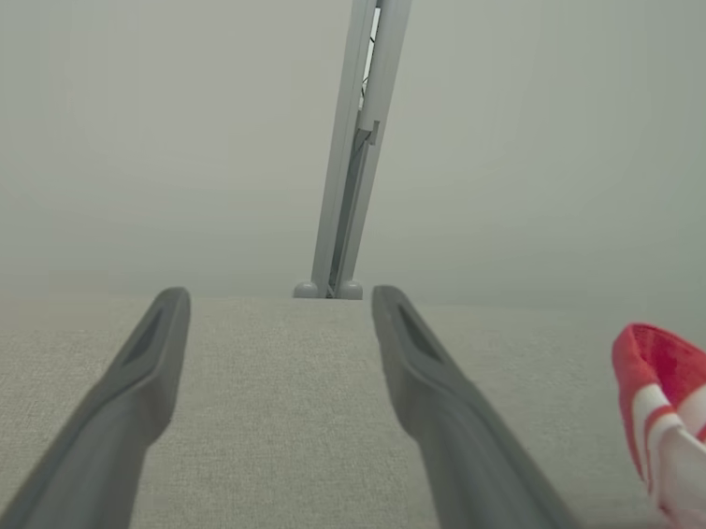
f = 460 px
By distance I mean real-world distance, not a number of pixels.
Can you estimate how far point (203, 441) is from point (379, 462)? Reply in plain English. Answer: From point (379, 462) to point (203, 441) it is 10.5 cm.
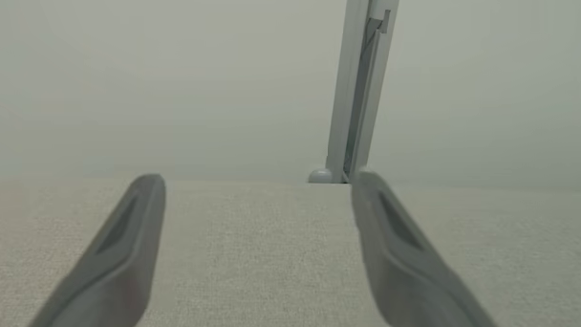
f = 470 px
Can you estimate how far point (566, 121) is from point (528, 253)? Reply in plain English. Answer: From point (528, 253) to point (566, 121) it is 49.7 cm.
